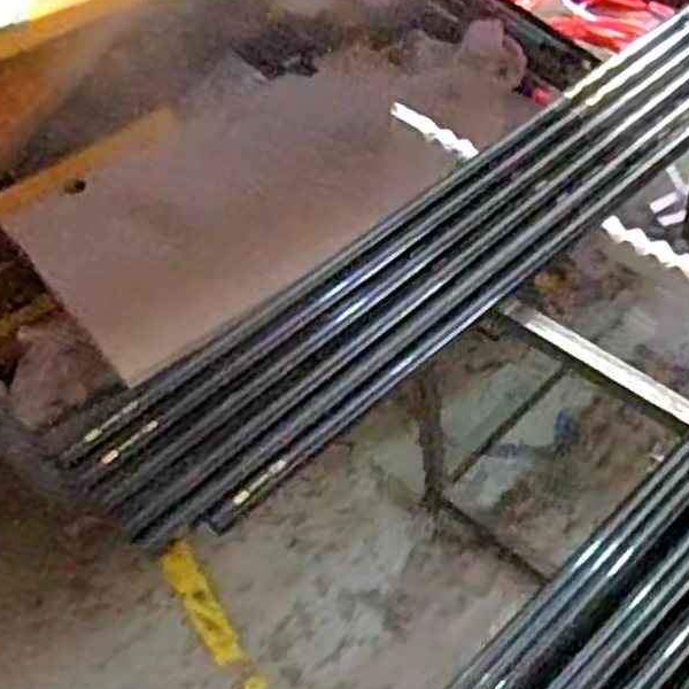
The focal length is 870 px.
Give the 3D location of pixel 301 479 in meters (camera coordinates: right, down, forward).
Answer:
(-0.062, 0.201, 1.312)

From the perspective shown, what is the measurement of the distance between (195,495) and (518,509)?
66.7cm

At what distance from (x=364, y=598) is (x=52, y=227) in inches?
26.00

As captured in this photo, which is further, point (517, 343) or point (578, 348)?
point (517, 343)

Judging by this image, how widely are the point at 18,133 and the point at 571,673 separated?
107.6 centimetres

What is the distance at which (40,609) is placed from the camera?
1.261 meters

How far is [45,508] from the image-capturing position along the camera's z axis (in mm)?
1269

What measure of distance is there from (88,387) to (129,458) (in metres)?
0.632

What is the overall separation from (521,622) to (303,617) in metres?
0.681

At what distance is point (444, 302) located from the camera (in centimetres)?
80.0

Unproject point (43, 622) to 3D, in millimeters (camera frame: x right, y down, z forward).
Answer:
(-416, 388, 1258)

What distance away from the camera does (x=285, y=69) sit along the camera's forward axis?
1.389m

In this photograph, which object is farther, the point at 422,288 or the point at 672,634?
the point at 422,288

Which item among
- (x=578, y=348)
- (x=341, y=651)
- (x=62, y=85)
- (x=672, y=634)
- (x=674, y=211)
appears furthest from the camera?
(x=674, y=211)

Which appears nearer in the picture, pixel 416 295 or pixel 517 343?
pixel 416 295

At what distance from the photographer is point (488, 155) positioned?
89.5 cm

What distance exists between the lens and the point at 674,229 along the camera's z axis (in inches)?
58.07

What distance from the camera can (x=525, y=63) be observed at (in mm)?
1375

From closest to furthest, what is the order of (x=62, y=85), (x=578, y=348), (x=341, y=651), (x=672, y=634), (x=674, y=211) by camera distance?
(x=672, y=634) → (x=578, y=348) → (x=341, y=651) → (x=62, y=85) → (x=674, y=211)

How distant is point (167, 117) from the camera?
1.332 m

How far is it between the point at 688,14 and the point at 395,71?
0.519m

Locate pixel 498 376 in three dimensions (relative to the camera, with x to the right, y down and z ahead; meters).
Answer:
(0.240, 0.049, 1.338)

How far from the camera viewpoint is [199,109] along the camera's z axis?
4.383ft
